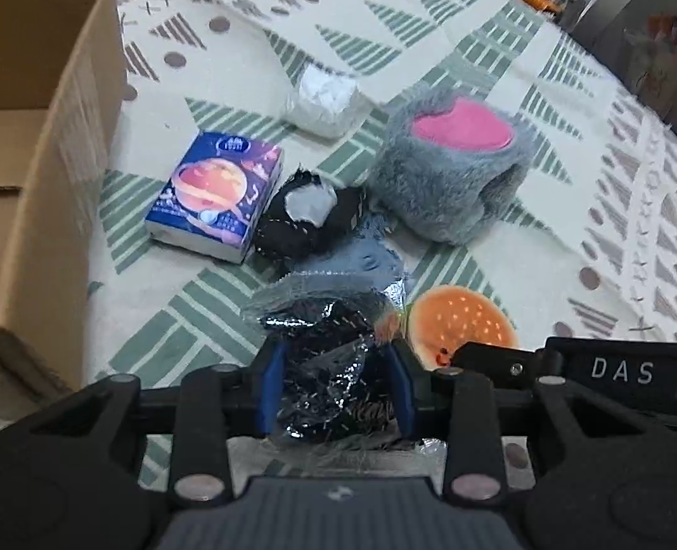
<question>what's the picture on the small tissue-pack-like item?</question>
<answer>a pinkish-orange ringed planet</answer>
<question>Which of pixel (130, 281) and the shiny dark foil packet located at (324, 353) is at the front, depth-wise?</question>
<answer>the shiny dark foil packet located at (324, 353)</answer>
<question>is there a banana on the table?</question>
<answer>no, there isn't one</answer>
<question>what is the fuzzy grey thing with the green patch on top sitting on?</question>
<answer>the patch on the fuzzy grey thing is pink, not green, and it's sitting on a patterned cloth.</answer>
